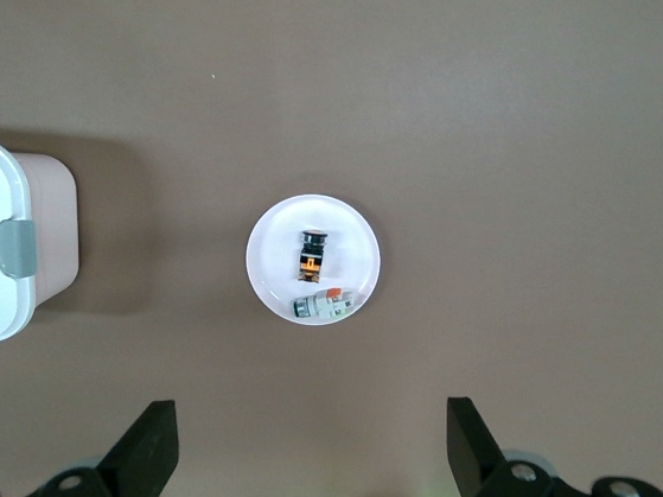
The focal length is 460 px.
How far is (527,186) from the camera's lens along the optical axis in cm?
60.4

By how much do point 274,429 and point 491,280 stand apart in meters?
0.397

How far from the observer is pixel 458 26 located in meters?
0.568

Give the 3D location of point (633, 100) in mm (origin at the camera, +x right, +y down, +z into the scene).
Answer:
(387, -190, 570)

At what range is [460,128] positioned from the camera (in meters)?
0.595

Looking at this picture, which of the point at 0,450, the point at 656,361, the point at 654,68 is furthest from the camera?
the point at 0,450

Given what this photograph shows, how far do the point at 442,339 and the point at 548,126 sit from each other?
323mm

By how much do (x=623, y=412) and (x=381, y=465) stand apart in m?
0.366

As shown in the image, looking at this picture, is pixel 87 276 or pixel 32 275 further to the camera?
pixel 87 276

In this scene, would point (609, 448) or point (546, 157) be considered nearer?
point (546, 157)

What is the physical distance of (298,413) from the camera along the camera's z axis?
70.2 cm

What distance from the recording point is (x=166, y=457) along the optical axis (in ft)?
0.470

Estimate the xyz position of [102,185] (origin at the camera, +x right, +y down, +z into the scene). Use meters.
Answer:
(-0.323, -0.089, 0.650)

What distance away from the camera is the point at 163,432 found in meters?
0.140

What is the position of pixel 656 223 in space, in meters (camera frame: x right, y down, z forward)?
(0.436, -0.033, 0.600)

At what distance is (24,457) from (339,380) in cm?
53.8

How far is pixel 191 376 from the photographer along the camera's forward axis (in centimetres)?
70.3

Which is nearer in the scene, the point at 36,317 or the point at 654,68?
the point at 654,68

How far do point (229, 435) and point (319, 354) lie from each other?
0.201 metres

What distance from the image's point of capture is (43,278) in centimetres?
57.2

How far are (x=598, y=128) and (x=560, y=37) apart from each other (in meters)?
0.126

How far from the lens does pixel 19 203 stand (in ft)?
1.661

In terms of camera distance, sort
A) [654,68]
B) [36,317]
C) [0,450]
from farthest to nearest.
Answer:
[0,450]
[36,317]
[654,68]
